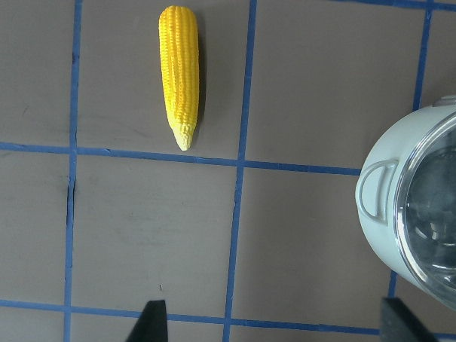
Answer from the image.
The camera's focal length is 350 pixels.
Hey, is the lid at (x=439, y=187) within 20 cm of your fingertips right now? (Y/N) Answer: N
